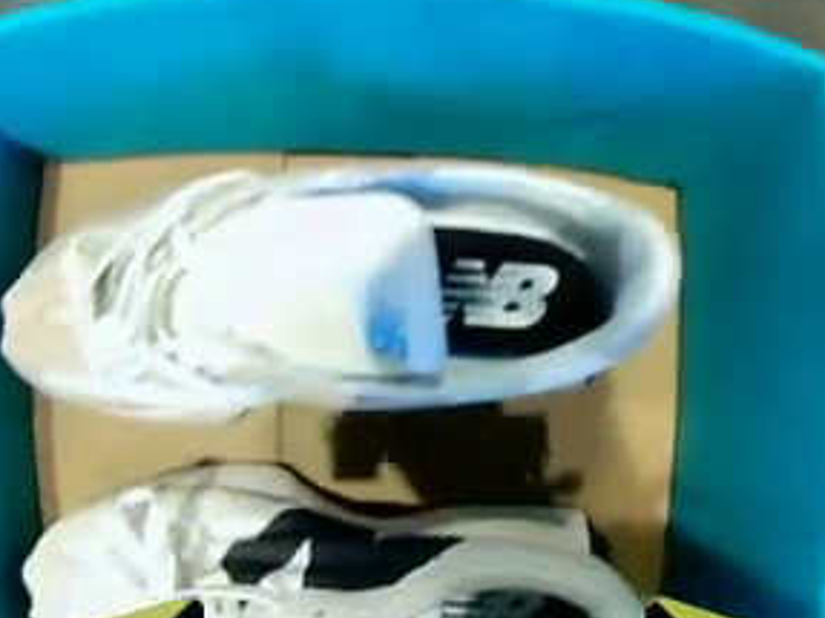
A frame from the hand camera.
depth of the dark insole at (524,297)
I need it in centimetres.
Its depth is about 25.7 cm.

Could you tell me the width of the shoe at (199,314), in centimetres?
That'd be about 7.9 cm.

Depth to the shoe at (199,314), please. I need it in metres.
It's about 0.197 m away.

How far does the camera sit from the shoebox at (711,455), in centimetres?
27.8 cm, roughly.

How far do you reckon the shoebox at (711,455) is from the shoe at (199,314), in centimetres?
They're about 24.1 cm apart.

